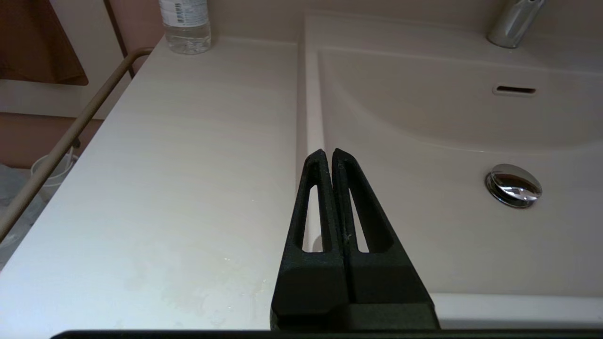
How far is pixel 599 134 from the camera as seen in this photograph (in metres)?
0.473

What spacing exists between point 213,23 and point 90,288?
1.352ft

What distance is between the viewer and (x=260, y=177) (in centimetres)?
31.7

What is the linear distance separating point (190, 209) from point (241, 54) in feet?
0.940

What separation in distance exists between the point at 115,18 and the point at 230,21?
0.181 m

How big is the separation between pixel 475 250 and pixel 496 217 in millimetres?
70

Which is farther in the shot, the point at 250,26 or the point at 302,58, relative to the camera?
the point at 250,26

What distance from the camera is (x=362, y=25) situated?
1.481 feet

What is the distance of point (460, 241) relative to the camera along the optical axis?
362mm

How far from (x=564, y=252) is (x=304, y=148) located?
347mm

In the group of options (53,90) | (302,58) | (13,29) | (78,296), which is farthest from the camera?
(53,90)

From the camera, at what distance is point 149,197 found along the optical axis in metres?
0.287

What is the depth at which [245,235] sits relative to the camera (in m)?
0.272

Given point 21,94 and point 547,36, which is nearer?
point 547,36

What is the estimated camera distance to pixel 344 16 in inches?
18.41

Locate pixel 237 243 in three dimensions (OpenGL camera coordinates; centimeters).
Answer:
(-5.6, -6.0, -26.7)

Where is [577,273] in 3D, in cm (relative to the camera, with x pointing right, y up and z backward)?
(31.6, -11.3, -34.6)

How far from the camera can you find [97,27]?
477 mm

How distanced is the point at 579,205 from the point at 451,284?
253mm

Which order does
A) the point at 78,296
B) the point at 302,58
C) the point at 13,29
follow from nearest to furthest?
1. the point at 78,296
2. the point at 302,58
3. the point at 13,29

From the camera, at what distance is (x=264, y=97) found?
404mm

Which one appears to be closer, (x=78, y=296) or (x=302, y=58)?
(x=78, y=296)

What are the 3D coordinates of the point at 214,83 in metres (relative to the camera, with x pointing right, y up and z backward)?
(-0.119, 0.124, -0.411)
